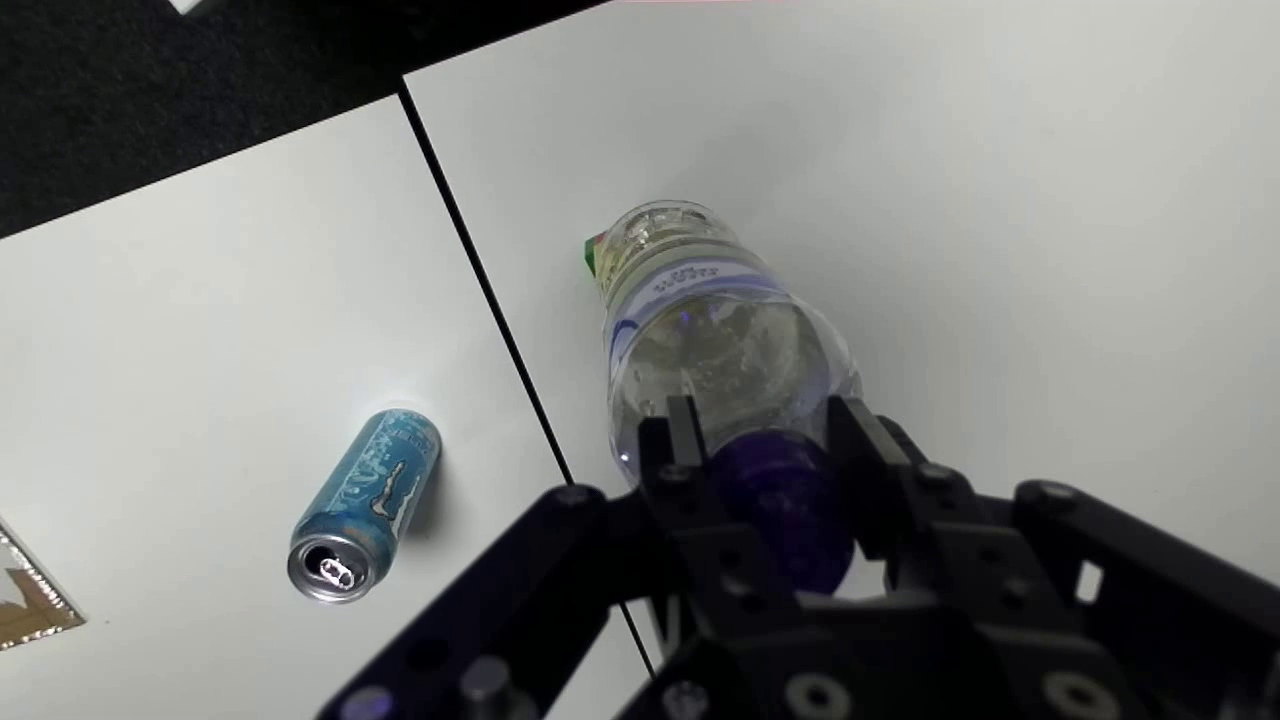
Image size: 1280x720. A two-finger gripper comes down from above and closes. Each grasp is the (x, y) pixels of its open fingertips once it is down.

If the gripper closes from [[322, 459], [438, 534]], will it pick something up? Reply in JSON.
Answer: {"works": false, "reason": "slips"}

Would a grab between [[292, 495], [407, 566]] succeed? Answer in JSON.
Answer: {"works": true}

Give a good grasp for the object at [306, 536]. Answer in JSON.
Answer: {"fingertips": [[287, 508], [411, 558]]}

